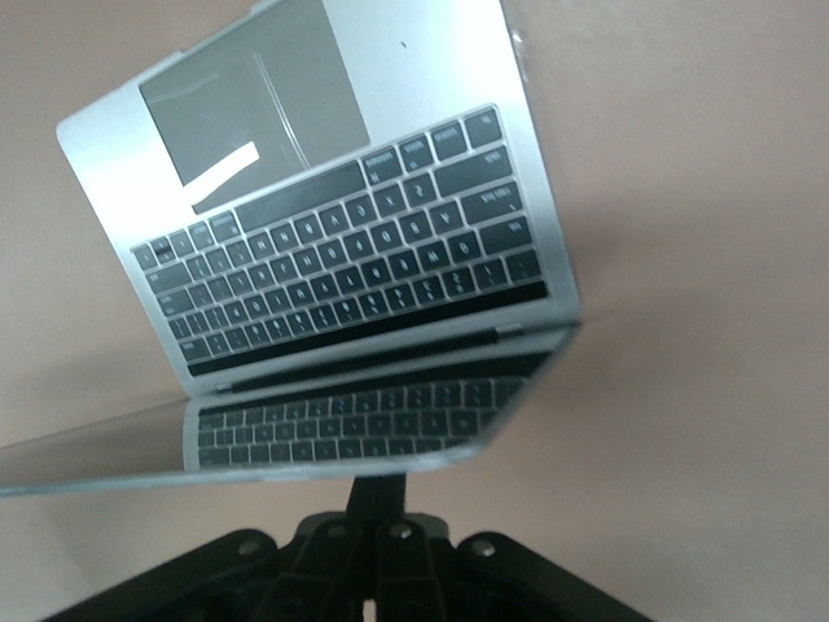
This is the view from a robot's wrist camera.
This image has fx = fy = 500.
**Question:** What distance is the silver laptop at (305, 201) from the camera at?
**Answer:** 0.298 m

